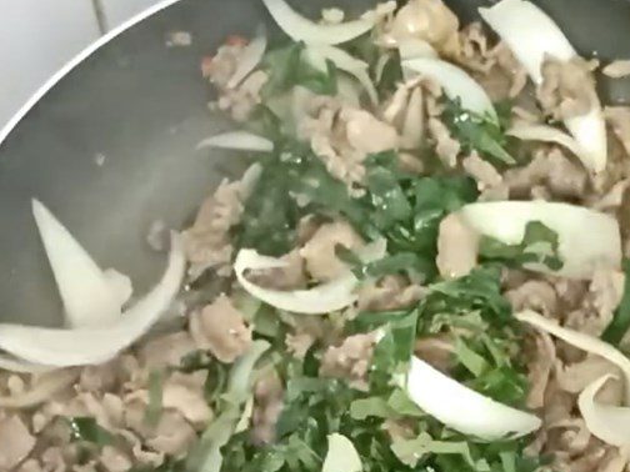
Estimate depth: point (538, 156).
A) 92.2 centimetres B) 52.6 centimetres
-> B) 52.6 centimetres
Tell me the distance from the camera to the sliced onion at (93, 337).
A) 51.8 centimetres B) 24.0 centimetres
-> A) 51.8 centimetres
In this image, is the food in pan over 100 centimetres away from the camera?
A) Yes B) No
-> B) No
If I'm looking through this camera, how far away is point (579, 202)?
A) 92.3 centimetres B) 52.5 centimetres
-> B) 52.5 centimetres
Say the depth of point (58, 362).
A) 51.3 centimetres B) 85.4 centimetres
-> A) 51.3 centimetres
